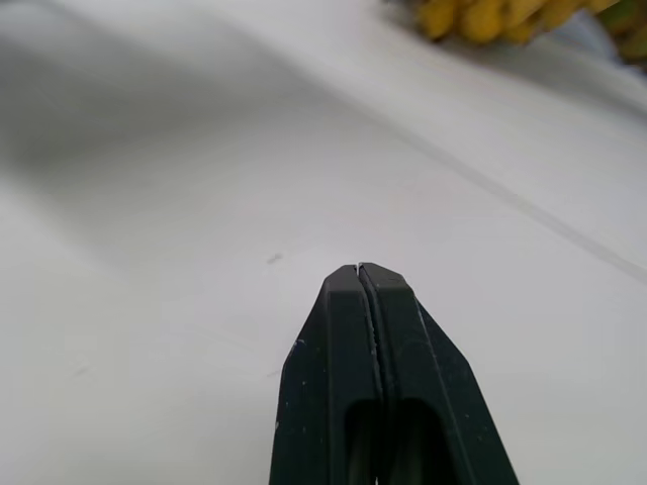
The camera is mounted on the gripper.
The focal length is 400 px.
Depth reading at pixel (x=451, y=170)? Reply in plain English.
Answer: The camera is 24.2 centimeters from pixel (x=451, y=170).
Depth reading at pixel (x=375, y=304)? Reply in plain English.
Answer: The camera is 7.1 centimeters from pixel (x=375, y=304).
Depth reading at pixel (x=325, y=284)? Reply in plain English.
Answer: The camera is 8.0 centimeters from pixel (x=325, y=284).
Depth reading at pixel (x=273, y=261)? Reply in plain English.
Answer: The camera is 15.0 centimeters from pixel (x=273, y=261).
